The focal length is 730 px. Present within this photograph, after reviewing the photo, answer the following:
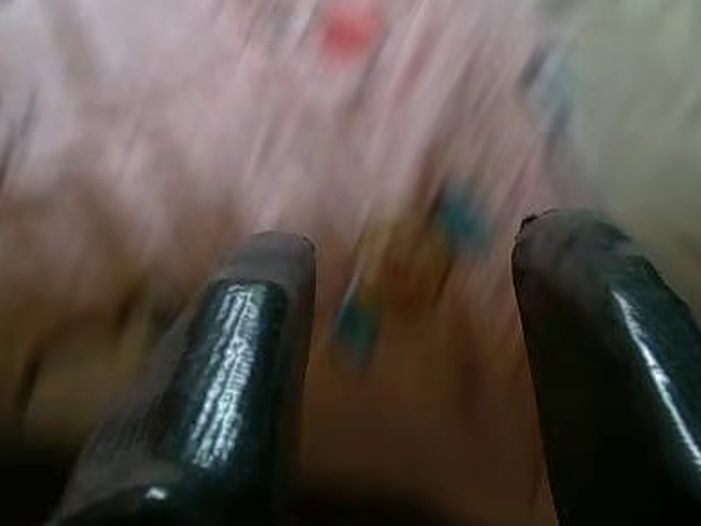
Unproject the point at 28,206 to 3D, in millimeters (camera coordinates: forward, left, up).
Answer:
(481, 216, 37)

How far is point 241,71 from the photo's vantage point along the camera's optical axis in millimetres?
574

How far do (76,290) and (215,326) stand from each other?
0.443m

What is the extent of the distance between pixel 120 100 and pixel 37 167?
8.4cm

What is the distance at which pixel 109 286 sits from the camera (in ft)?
1.569

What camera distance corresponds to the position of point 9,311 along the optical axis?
48.1cm

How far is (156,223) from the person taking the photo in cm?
48.5

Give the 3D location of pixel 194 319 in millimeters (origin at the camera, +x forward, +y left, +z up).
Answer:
(72, 16, -6)

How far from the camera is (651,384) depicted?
62 millimetres

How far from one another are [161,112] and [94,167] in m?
0.069

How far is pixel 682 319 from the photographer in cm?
6.7

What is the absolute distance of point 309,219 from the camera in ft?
1.610

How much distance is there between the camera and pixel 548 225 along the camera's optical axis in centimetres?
9.7
